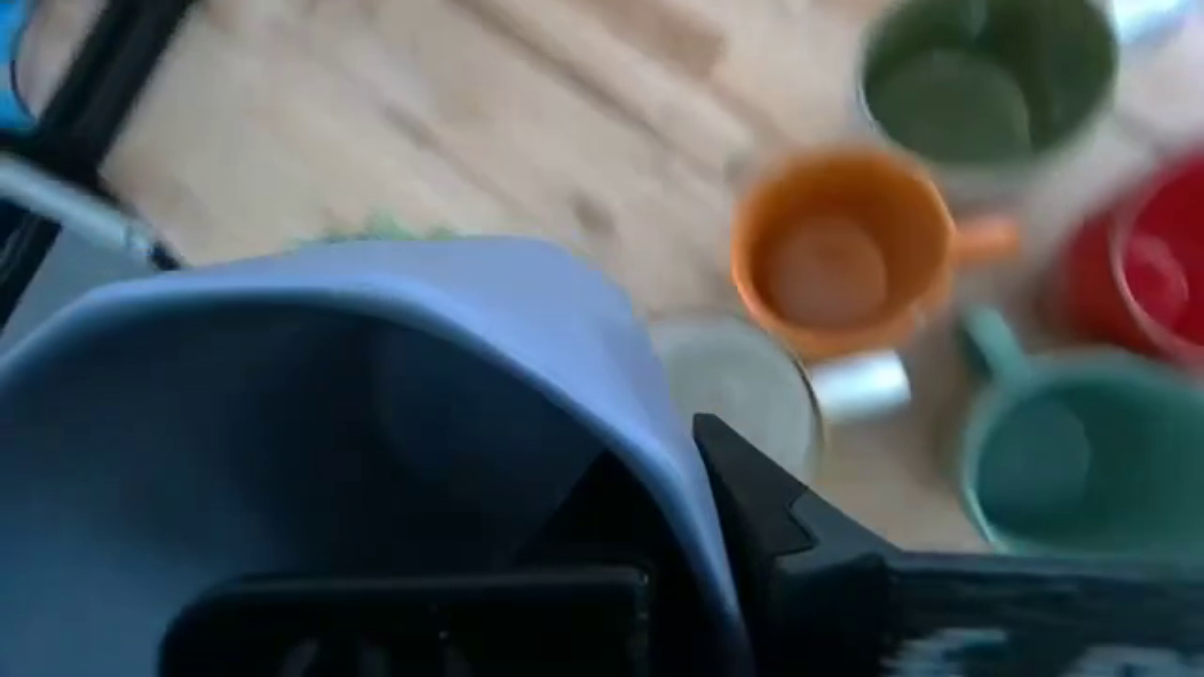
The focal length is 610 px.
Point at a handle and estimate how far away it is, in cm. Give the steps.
Pixel: (988, 234)
Opposite edges: (954, 239), (1018, 239)
Span in the image = 1018 - 954 = 64 px
Real span ≈ 2.6 cm
Depth = focal length · real span / span in the image = 610 · 2.6 / 64 = 24.8 cm
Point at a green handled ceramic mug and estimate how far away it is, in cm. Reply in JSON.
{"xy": [1080, 444], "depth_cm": 29.4}
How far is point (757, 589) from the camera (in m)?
0.06
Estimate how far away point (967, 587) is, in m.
0.04
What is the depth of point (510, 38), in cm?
46.0
